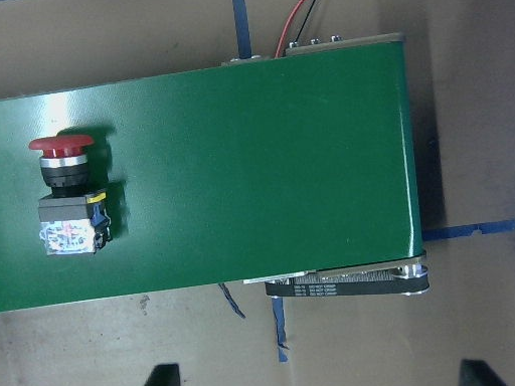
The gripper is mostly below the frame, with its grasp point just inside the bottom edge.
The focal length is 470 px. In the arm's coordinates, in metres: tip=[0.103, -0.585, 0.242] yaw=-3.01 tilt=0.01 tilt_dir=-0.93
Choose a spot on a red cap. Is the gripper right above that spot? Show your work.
Red cap: pixel (64, 145)
Spot straight below the gripper: (301, 260)
Gap right in the image: about -0.153 m
Gap up in the image: about 0.086 m
Image right, in the arm's axes = (cos(yaw), sin(yaw)) = (cos(-3.01), sin(-3.01)) = (-0.991, -0.131)
Image up, in the arm's axes = (-sin(yaw), cos(yaw)) = (0.131, -0.991)
Move = gap right * image right + gap up * image up = -0.153 * (-0.991, -0.131) + 0.086 * (0.131, -0.991) = (0.163, -0.065) m
New position = tip + move = (0.103, -0.585) + (0.163, -0.065) = (0.266, -0.650) m
Length of the move = sqrt(0.163^2 + (-0.065)^2) = 0.175 m
Lined up (within 0.02 m)? 0.175 >= 0.02, so no
